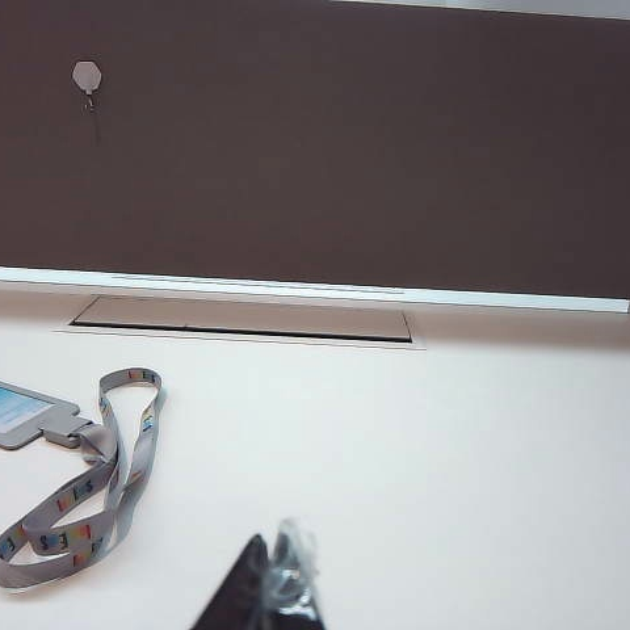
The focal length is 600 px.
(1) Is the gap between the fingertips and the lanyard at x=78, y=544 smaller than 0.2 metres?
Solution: no
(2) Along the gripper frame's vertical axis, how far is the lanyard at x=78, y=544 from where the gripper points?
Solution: 0.199 metres down
